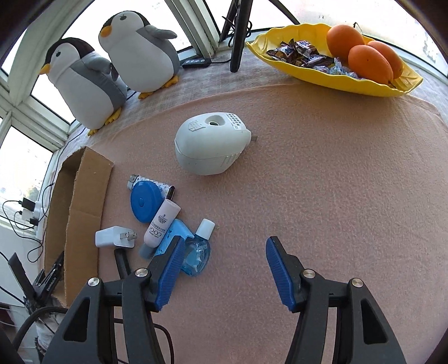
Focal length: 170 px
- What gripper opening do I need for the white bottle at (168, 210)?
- 0.7 in.
